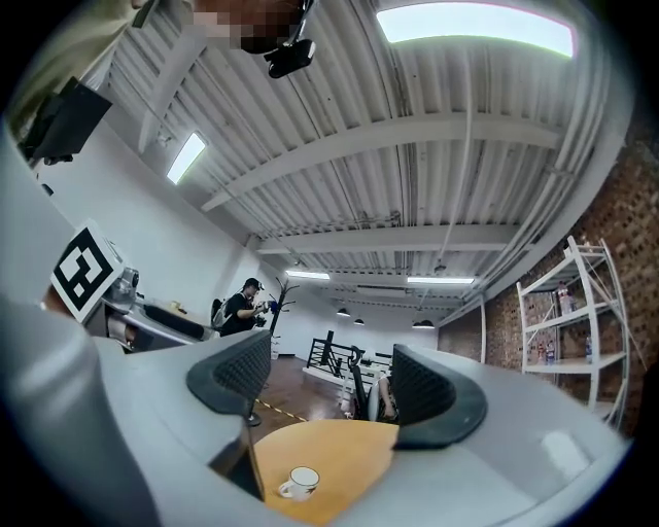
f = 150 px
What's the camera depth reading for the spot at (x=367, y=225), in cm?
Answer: 252 centimetres.
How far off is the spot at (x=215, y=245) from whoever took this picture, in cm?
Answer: 290 centimetres.
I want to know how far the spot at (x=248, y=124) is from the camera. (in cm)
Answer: 130 centimetres.
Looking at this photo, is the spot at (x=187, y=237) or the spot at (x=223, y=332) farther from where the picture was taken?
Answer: The spot at (x=187, y=237).
